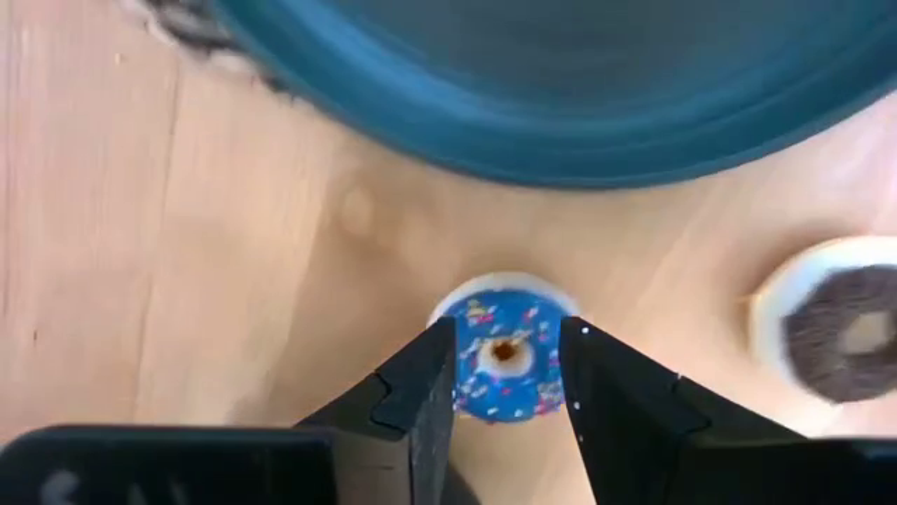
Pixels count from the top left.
After going 1.6cm forward, am I still short of the dark mini at [848, 316]?
=> yes
After going 6cm forward, am I still short of the purple mini donut at [501, 351]?
=> no
In the image from the wrist camera, what shift lines the gripper up on the purple mini donut at [501, 351]? I need it in cm. Number only. Count right and down as positive.
=> (+0.4, +1.8)
Relative to the gripper, how far over to the left or right is the dark mini at [848, 316]? I need it in cm. Number only. Positive means right.
=> +11.0
